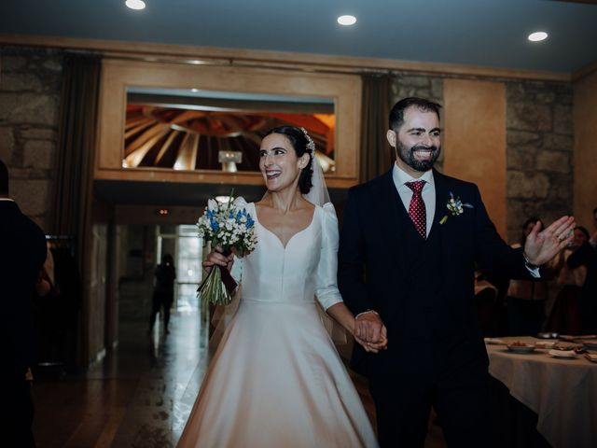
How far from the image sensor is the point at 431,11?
19.8 ft

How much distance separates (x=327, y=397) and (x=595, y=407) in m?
1.68

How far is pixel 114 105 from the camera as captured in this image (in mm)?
7051

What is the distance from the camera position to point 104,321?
28.5ft

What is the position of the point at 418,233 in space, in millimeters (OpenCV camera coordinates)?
(461, 38, 2303)

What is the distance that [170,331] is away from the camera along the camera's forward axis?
37.2 feet

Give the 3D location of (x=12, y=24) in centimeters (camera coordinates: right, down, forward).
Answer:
(-314, -218, 657)

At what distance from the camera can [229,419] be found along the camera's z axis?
2.23 meters

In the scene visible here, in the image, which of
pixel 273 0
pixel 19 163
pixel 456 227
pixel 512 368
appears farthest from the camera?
pixel 19 163

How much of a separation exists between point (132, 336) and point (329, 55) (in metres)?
6.44

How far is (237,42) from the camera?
22.9 ft

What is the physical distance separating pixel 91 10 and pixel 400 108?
4.83 m

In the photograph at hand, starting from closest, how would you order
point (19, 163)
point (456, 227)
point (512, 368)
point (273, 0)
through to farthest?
1. point (456, 227)
2. point (512, 368)
3. point (273, 0)
4. point (19, 163)

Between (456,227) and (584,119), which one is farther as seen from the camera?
(584,119)

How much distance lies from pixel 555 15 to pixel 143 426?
18.1ft

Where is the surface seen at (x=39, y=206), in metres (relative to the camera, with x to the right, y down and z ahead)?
(-2.97, -0.20, 6.88)

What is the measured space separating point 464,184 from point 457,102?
18.6 feet

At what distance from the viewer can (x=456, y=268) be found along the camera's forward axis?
227cm

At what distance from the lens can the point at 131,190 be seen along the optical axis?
7672mm

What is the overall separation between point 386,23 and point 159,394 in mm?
4419

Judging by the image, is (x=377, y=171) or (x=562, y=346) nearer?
(x=562, y=346)

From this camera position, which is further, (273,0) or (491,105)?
(491,105)

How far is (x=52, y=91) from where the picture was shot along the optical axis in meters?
7.00
